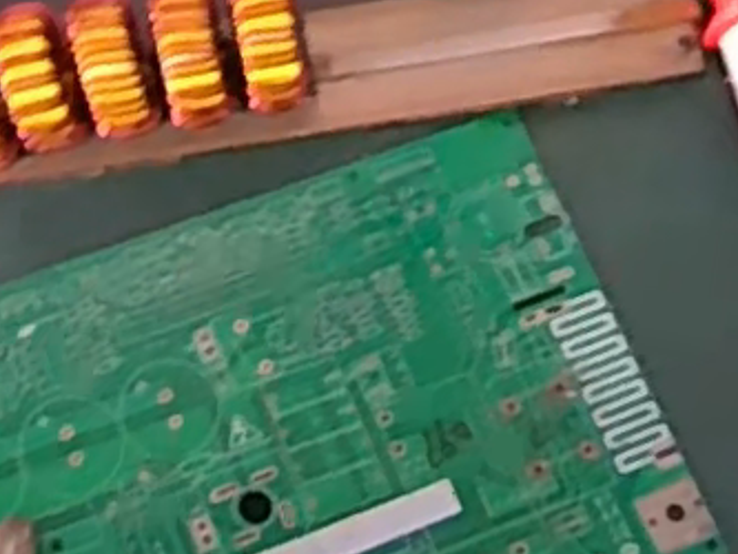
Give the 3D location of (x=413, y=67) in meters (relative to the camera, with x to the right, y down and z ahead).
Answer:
(0.016, -0.080, 0.484)

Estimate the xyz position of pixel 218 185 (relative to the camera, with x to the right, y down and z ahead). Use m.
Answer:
(-0.059, -0.036, 0.483)

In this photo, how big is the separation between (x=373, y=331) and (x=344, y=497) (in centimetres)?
6.1

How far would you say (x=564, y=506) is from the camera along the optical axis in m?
0.438

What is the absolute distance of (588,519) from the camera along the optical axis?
43.8 centimetres

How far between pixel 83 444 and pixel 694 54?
267 mm

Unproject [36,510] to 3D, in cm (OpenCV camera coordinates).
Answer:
(-11.2, 7.8, 40.5)

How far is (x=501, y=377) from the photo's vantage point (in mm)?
450

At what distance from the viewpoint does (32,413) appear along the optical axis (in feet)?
1.367

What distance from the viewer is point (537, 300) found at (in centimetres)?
46.3

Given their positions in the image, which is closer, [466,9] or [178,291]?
[178,291]

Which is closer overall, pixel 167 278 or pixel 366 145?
pixel 167 278

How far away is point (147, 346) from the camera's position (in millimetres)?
432

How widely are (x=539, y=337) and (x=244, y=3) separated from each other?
159 millimetres

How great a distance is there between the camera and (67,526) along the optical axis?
15.97 inches

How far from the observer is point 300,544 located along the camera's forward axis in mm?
421

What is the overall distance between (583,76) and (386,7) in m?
0.080

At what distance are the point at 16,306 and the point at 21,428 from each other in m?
0.044

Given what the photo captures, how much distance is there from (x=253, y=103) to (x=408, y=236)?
75mm

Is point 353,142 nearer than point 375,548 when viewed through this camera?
No

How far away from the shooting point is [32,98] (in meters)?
0.431
